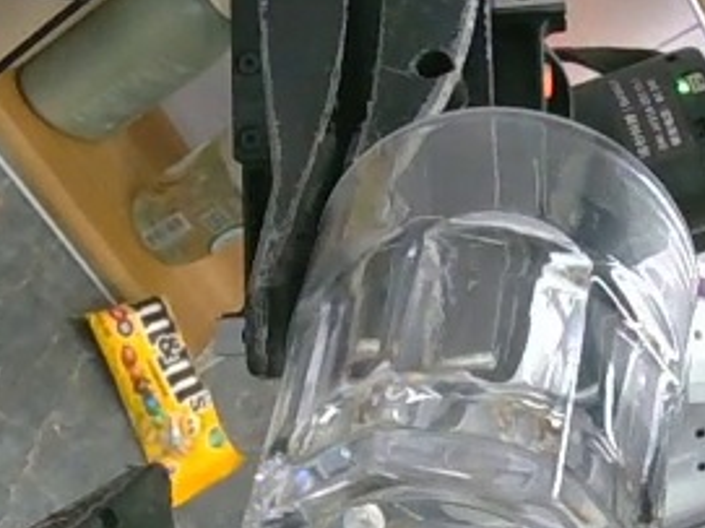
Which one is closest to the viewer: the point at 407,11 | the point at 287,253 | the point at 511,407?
the point at 511,407

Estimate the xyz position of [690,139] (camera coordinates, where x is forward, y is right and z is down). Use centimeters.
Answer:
(29.5, 9.9, -3.7)

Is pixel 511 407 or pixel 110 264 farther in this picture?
pixel 110 264

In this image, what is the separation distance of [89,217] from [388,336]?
59.6 cm

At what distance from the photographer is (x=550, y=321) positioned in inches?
4.61

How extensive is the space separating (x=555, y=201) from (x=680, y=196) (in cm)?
18.1

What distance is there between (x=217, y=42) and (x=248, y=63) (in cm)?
46.3

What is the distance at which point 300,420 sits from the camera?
0.120m

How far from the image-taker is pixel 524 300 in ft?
0.390

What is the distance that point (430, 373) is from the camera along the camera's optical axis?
0.373 feet

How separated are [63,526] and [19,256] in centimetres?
54.7

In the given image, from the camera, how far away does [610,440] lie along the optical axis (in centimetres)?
11.1

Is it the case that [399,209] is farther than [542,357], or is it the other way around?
[399,209]

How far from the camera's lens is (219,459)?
0.663 metres

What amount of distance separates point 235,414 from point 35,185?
20.4 cm

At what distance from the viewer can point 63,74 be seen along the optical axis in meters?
0.677

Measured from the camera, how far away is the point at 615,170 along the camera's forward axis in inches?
5.46

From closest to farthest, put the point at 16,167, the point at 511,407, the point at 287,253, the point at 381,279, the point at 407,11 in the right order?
the point at 511,407 → the point at 381,279 → the point at 287,253 → the point at 407,11 → the point at 16,167

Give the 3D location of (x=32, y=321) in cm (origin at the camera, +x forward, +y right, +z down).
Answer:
(61.8, -18.6, 3.5)

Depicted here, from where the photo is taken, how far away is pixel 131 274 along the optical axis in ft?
2.277

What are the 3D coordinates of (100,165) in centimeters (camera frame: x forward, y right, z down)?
(72.5, -17.1, -6.6)

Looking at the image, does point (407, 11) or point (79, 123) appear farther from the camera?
point (79, 123)
